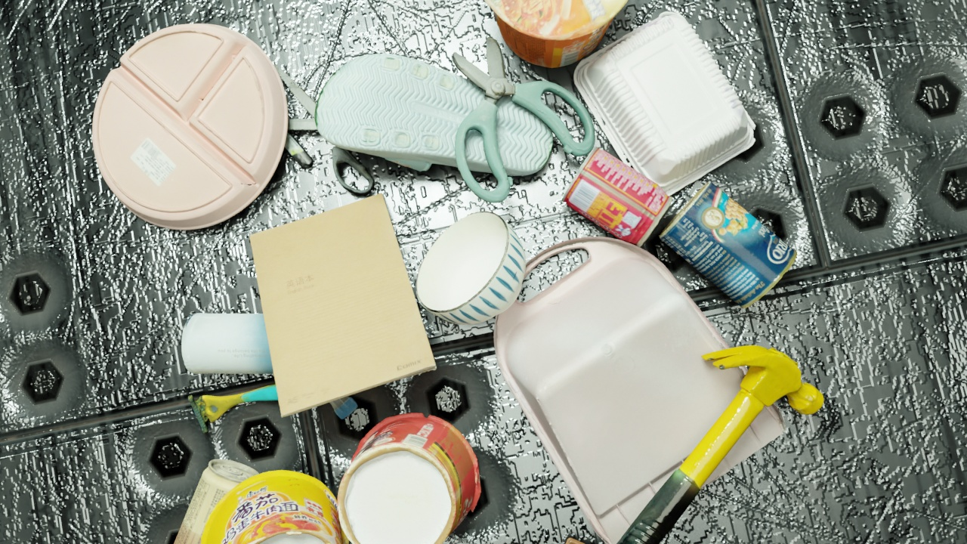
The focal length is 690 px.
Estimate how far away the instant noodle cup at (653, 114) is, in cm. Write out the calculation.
Endpoints: (621, 36), (705, 175)
Physical span ≈ 16.6 cm
Span in pixels = √((705 − 621)² + (175 − 36)²) = 162 px
Distance from the camera = focal length × physical span / span in pixels = 690 × 16.6 / 162 = 70.7 cm
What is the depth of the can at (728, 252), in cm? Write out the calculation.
Endpoints: (682, 207), (776, 284)
Physical span ≈ 12.0 cm
Span in pixels = √((776 − 682)² + (284 − 207)²) = 122 px
Distance from the camera = focal length × physical span / span in pixels = 690 × 12.0 / 122 = 67.9 cm
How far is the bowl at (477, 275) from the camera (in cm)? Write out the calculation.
Endpoints: (475, 212), (474, 325)
Physical span ≈ 11.3 cm
Span in pixels = √((475 − 474)² + (325 − 212)²) = 113 px
Distance from the camera = focal length × physical span / span in pixels = 690 × 11.3 / 113 = 69.0 cm
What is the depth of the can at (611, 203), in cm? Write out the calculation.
Endpoints: (578, 172), (658, 224)
Physical span ≈ 9.6 cm
Span in pixels = √((658 − 578)² + (224 − 172)²) = 95 px
Distance from the camera = focal length × physical span / span in pixels = 690 × 9.6 / 95 = 69.7 cm
